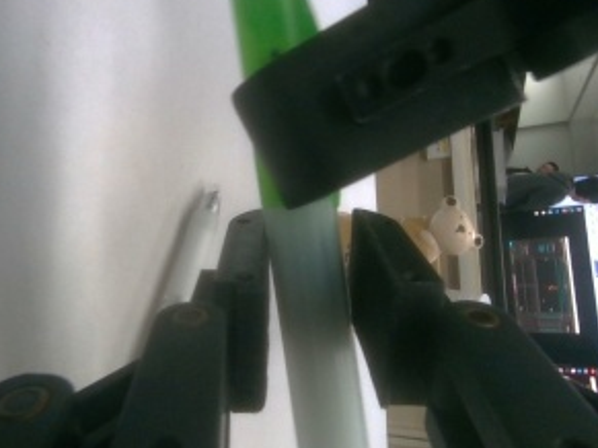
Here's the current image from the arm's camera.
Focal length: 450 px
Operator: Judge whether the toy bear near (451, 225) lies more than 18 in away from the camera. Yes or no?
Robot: No
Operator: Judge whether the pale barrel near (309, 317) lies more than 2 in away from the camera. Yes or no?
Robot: Yes
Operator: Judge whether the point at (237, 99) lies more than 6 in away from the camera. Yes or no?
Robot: No
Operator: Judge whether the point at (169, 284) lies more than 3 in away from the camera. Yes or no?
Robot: Yes
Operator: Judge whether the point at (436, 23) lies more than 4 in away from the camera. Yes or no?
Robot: No
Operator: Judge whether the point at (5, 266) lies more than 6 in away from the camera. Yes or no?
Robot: No
